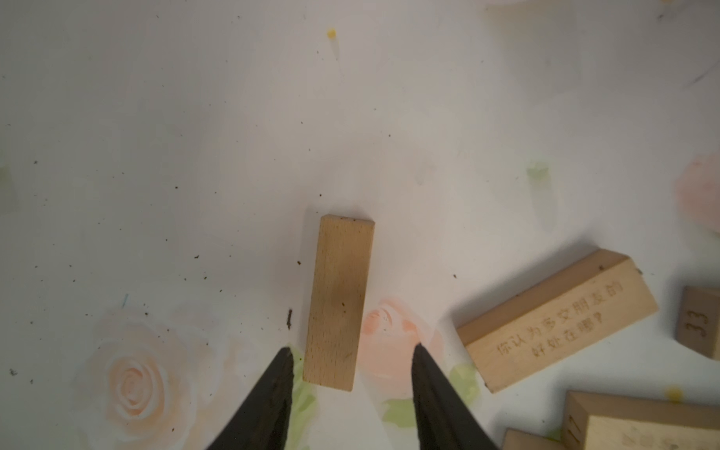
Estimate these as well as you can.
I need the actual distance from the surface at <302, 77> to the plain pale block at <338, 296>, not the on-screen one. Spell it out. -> Ten centimetres
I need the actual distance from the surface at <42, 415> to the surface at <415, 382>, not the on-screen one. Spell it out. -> Twenty-four centimetres
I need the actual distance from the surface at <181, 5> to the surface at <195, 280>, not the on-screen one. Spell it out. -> Fourteen centimetres
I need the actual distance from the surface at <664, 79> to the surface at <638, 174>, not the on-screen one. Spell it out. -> Four centimetres
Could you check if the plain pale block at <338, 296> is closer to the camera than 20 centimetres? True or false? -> True
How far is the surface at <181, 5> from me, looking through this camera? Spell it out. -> Thirteen centimetres
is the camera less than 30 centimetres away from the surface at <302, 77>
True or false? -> True
